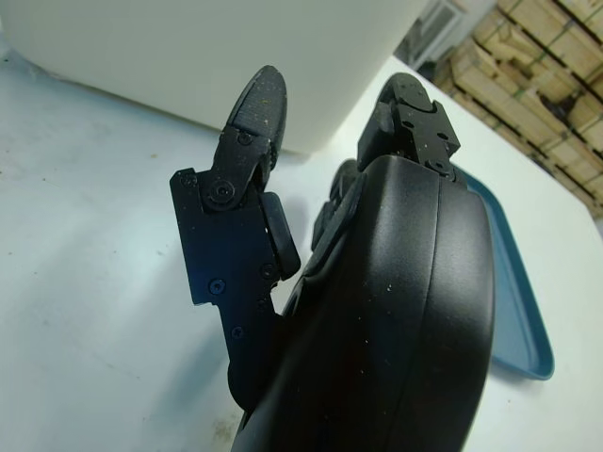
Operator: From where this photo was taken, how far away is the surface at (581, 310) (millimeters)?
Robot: It's about 358 mm away.
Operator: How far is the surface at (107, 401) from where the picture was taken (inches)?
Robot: It's about 5.2 in away.
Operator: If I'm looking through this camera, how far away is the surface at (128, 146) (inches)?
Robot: 8.1 in.
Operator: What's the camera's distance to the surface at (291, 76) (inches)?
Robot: Looks like 7.5 in.
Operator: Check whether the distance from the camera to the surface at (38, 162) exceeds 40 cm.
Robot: no
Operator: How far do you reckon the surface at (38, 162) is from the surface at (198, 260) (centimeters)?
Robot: Around 17.5 cm.
